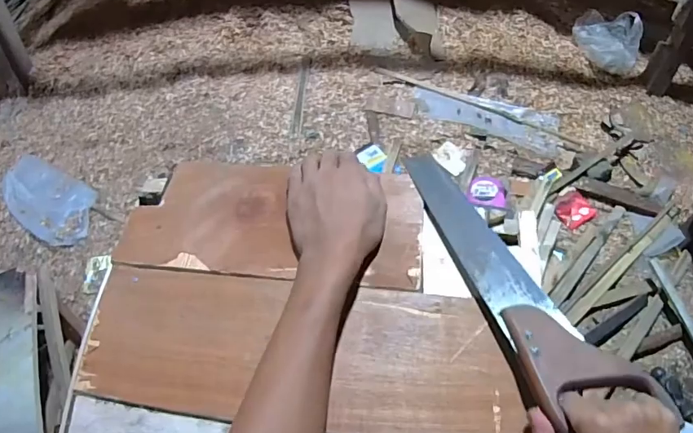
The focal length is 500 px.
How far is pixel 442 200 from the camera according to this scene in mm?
473

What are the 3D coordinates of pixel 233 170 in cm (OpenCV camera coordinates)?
(-11.5, -4.8, 50.0)

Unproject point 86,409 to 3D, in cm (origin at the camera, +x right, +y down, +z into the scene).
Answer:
(-23.0, 14.7, 36.3)

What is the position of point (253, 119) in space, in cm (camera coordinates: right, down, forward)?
(-21.0, -21.2, 108.2)

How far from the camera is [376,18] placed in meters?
1.204

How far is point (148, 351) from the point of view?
1.278 feet

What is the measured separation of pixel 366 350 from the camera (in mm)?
387

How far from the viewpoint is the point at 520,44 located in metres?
1.198

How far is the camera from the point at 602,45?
1.149 m

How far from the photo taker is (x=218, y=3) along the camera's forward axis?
1245 mm

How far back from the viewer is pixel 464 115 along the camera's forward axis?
1105 mm

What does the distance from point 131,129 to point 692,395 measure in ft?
4.229

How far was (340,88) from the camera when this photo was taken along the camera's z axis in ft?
3.752

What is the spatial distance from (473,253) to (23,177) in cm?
104.4
